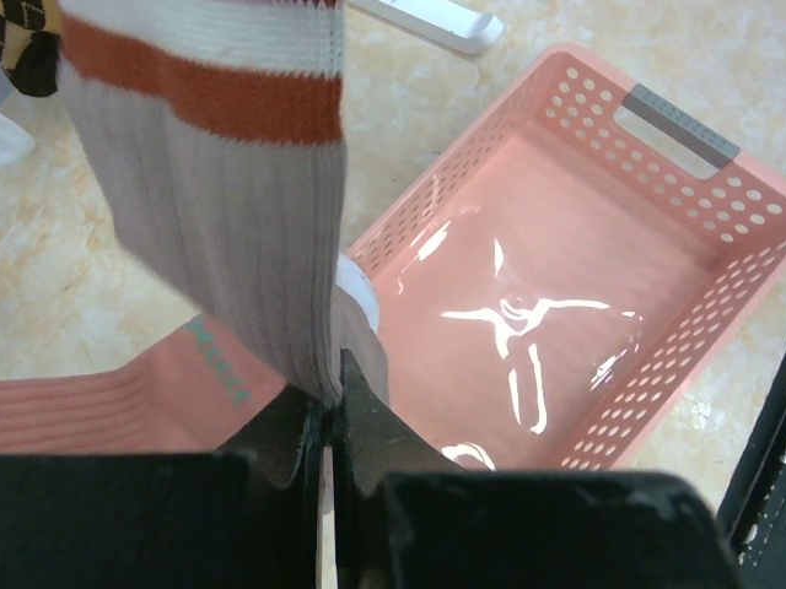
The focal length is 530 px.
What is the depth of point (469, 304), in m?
0.418
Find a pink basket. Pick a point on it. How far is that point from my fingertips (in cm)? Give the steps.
Where the fingertips would meet: pixel (329, 363), depth ~ 14.9 cm
Pink basket: pixel (571, 266), depth ~ 41.7 cm
Forward = object depth - fingertip depth = 41.7 - 14.9 = 26.8 cm
Right of the fingertips ~ 19.1 cm
Down from the fingertips ~ -4.1 cm
Straight-line distance = sqrt(forward**2 + right**2 + down**2) = sqrt(26.8**2 + 19.1**2 + (-4.1)**2) = 33.2 cm
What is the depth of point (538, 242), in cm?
42.6
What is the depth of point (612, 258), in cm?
41.6
